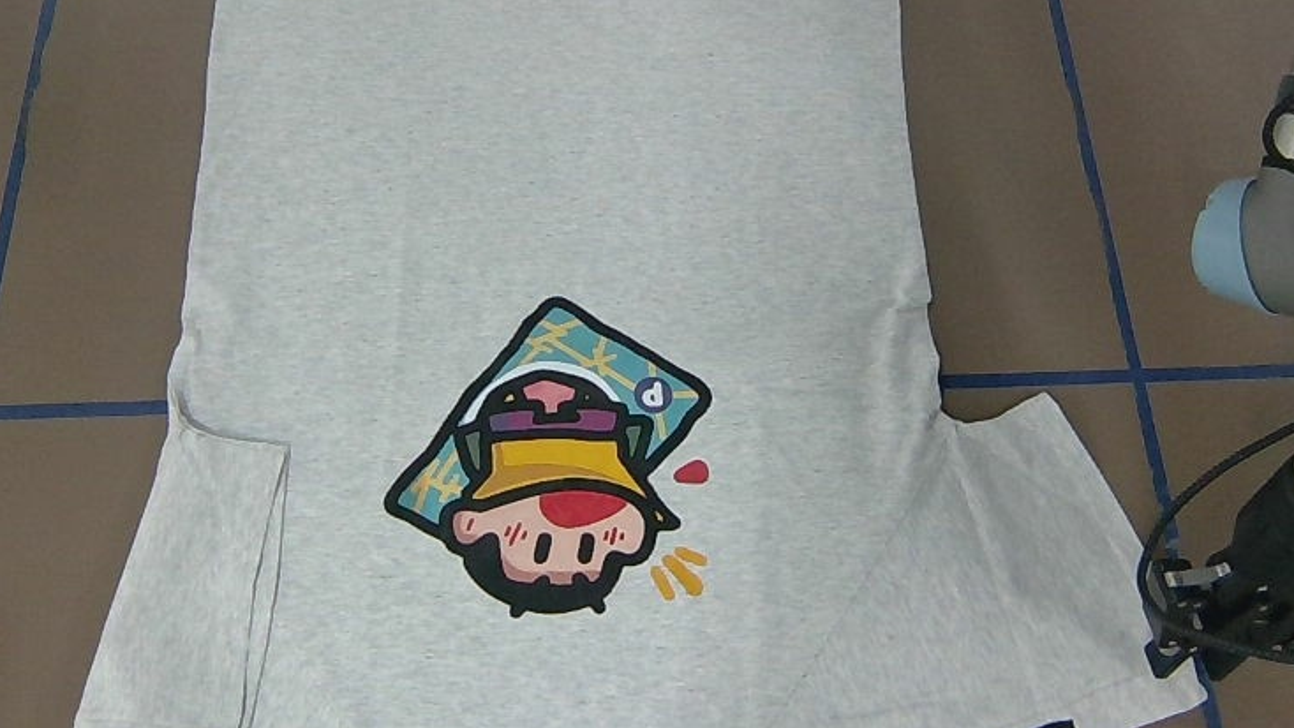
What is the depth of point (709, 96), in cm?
93.9
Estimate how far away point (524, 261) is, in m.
0.873
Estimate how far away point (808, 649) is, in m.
0.770
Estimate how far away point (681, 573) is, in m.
0.784
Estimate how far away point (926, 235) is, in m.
0.891
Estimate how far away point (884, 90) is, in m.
0.938
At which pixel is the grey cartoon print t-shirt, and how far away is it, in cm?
(561, 450), 81.3 cm
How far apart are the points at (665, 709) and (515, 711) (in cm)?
9.2
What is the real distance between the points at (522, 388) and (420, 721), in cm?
21.7
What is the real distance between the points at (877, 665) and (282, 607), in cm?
37.4
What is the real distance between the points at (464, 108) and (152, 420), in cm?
31.1
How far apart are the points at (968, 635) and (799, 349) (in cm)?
21.3
